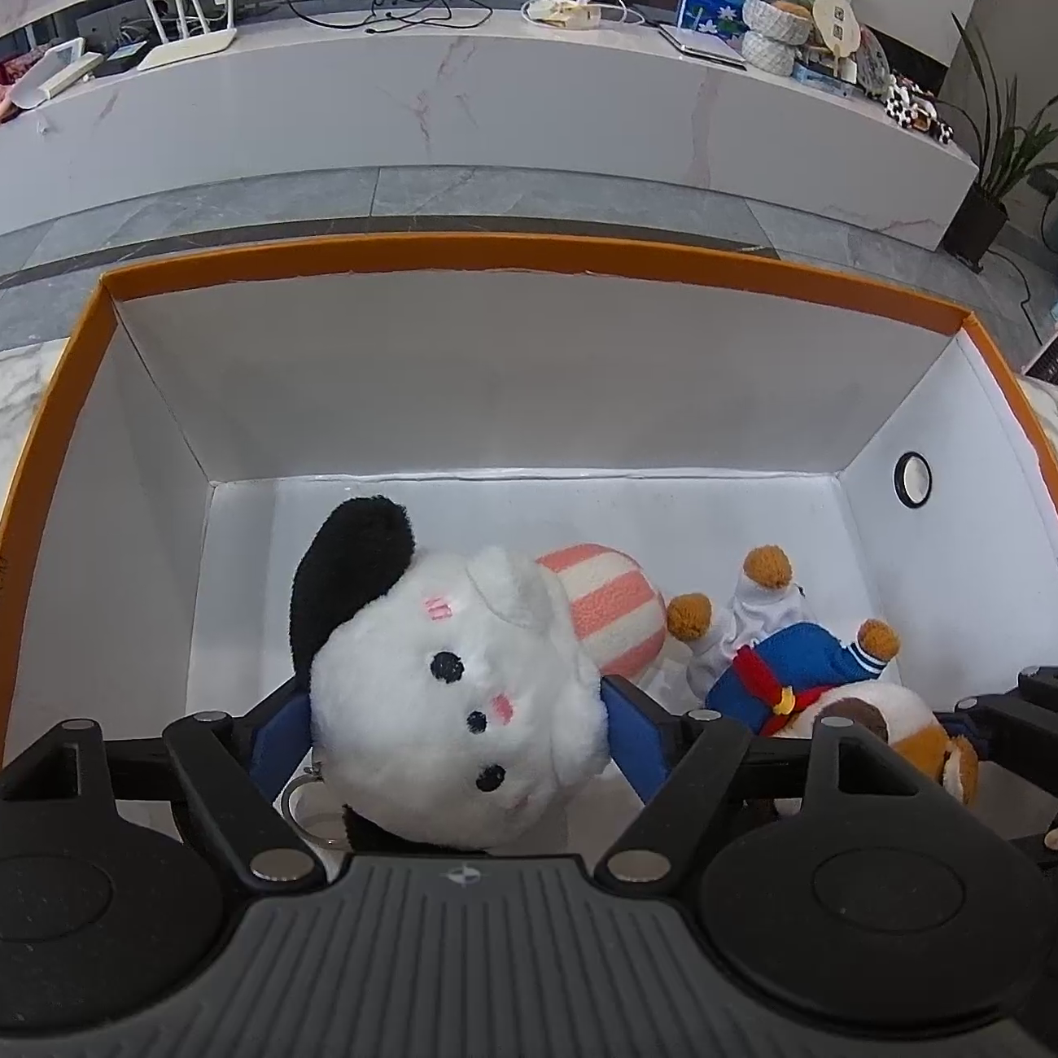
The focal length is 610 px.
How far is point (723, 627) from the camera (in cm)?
17.2
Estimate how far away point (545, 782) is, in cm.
13.0
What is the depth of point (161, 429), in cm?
18.4
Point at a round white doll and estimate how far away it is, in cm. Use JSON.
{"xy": [450, 717], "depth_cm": 12.3}
